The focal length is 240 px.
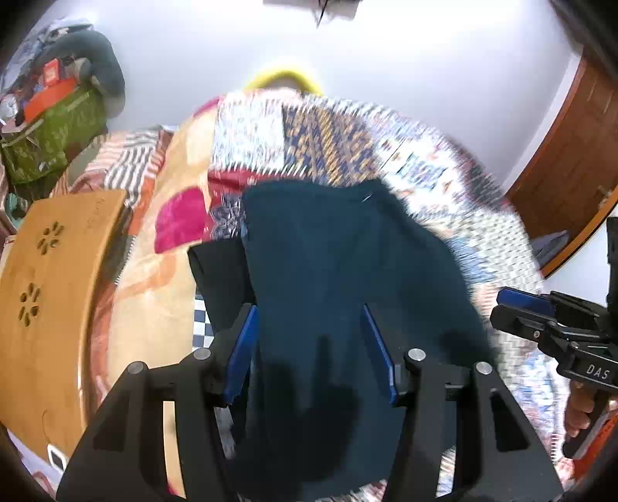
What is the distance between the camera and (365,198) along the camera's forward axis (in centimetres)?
24.4

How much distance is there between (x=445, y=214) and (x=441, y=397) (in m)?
0.43

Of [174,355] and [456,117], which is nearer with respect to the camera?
[174,355]

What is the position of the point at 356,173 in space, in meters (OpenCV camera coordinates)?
(0.084, -0.136, 0.411)

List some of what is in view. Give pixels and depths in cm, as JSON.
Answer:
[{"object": "pants", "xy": [340, 309], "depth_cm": 18.5}]

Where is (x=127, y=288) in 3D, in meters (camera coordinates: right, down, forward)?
(-0.243, 0.053, 0.244)

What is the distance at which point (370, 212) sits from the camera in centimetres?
23.4

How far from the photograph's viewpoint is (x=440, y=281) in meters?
0.19

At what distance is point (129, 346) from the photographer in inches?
7.47

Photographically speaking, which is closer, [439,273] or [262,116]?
[439,273]

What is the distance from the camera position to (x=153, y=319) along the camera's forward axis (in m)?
0.22

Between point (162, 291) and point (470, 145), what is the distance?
198.4cm

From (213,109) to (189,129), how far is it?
61 mm

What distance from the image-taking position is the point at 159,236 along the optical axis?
0.944ft

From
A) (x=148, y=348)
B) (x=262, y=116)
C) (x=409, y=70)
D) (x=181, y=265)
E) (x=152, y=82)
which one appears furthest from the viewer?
(x=409, y=70)

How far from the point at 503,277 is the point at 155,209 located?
57.2 cm

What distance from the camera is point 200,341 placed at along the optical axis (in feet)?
0.77

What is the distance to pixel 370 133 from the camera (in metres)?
0.45
